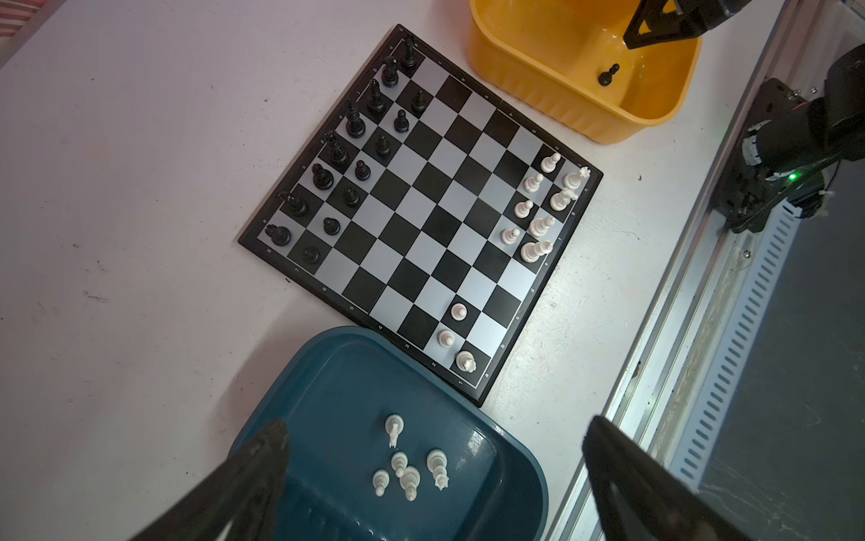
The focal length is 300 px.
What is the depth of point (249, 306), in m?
0.303
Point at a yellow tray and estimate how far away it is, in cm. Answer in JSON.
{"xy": [542, 46], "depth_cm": 37.2}
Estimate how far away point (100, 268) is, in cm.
29.2
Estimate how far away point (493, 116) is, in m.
0.340
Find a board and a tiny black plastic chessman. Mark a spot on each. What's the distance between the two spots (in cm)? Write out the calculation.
Board: pixel (416, 254), depth ~ 31.2 cm
Tiny black plastic chessman: pixel (356, 128), depth ~ 30.8 cm
Gap in the image plane ~ 13.4 cm
Depth gap = 31.2 - 30.8 = 0.4 cm
Straight-line distance = sqrt(gap in the image plane**2 + depth gap**2) = sqrt(13.4**2 + 0.4**2) = 13.4 cm
